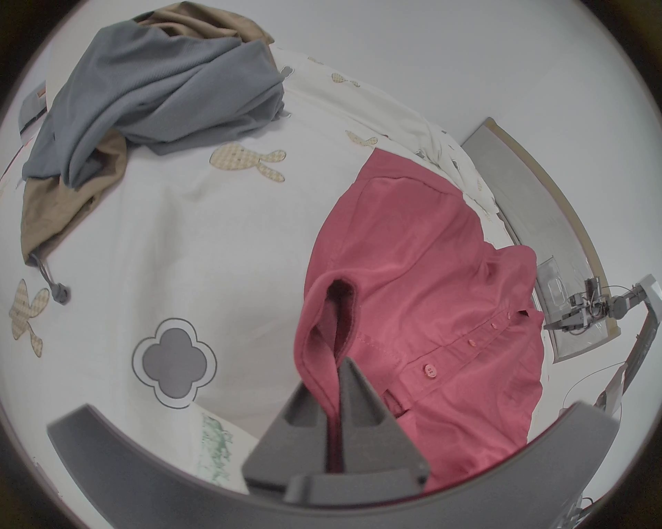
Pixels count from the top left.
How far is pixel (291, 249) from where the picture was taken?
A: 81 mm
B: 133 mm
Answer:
B
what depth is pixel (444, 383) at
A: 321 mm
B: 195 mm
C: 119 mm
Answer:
C
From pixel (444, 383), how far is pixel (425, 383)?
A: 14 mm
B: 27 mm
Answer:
B
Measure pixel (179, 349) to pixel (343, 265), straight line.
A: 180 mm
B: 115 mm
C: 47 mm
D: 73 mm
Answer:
B
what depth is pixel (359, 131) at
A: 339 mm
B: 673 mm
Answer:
A
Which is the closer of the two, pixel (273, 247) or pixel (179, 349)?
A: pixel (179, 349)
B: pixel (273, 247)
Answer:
A
